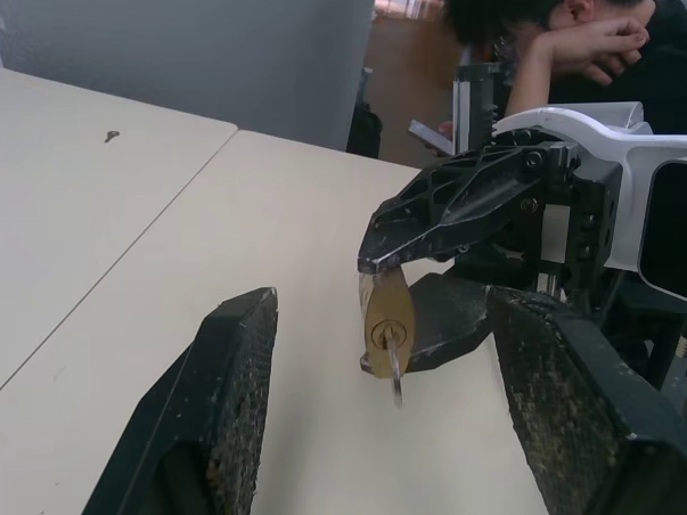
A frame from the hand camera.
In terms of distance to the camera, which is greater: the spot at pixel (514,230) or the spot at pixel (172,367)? spot at pixel (514,230)
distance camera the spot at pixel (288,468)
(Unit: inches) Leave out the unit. 9.7
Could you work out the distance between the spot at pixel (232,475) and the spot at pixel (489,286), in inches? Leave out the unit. 4.3
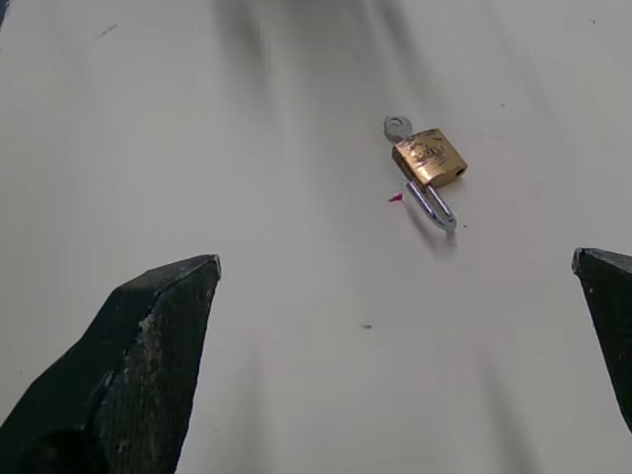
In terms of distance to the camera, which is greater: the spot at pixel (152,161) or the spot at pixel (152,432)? spot at pixel (152,161)
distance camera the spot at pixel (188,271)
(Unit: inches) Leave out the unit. 3.5
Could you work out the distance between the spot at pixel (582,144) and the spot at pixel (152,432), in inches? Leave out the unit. 9.4
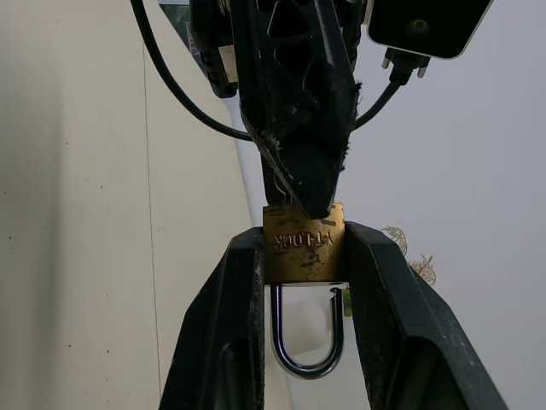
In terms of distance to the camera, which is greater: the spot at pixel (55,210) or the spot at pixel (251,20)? spot at pixel (55,210)
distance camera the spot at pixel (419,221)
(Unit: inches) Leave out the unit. 23.8
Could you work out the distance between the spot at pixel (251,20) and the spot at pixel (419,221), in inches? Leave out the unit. 23.6
